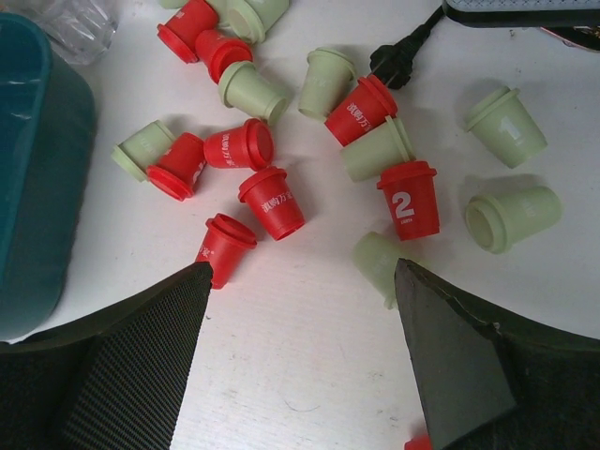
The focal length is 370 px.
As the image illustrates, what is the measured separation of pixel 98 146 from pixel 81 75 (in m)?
0.079

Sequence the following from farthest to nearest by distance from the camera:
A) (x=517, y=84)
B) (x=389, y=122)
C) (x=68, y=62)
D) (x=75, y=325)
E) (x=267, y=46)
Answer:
1. (x=68, y=62)
2. (x=267, y=46)
3. (x=517, y=84)
4. (x=389, y=122)
5. (x=75, y=325)

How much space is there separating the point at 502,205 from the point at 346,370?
0.132 meters

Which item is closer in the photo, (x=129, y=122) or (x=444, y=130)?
(x=444, y=130)

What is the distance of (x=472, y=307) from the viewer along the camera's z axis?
0.092m

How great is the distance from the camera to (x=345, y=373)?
0.225 metres

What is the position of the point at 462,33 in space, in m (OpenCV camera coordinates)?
(0.113, -0.137, 0.257)

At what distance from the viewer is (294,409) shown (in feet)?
0.744

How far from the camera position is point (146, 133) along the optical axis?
266 mm

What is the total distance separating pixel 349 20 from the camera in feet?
0.918

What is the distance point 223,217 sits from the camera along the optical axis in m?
0.238

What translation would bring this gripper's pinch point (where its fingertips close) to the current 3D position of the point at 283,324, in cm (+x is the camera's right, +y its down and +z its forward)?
(-0.7, 4.6, 9.1)

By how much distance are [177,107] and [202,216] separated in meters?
0.097

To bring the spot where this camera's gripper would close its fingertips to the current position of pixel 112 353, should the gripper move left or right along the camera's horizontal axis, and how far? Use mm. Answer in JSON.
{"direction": "left", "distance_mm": 34}

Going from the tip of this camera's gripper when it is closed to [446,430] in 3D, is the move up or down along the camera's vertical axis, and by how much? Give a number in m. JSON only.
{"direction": "down", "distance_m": 0.036}

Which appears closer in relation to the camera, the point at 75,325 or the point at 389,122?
the point at 75,325

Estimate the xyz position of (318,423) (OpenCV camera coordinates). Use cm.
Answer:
(0.9, 11.9, 22.2)

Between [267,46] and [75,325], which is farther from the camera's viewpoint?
[267,46]

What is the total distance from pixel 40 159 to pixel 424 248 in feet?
0.895

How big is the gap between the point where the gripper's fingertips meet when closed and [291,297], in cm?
9.8

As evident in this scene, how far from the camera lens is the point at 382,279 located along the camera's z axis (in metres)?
0.207

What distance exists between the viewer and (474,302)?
0.316 ft

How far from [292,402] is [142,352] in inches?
6.38

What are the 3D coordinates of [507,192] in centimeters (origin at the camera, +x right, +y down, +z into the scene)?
(11.6, -2.0, 20.7)

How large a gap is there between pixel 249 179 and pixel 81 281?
0.163 m

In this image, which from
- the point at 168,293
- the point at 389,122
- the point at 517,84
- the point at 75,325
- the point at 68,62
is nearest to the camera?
the point at 75,325

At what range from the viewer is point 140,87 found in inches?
12.24
